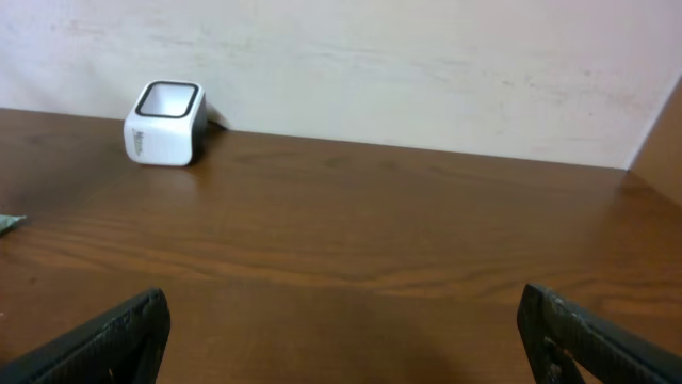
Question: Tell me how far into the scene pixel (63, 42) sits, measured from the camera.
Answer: Its depth is about 53.5 cm.

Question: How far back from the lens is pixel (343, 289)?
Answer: It's 32.2 cm away.

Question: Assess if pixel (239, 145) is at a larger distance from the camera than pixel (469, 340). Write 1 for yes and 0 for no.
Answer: 1

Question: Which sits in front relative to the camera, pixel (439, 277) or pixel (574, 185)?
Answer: Going with pixel (439, 277).

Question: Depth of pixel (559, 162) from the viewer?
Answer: The camera is 63.9 cm from pixel (559, 162).

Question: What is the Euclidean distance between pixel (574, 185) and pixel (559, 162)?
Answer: Looks like 8.9 cm.

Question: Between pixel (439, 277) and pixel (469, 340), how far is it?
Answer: Close to 7.2 cm.

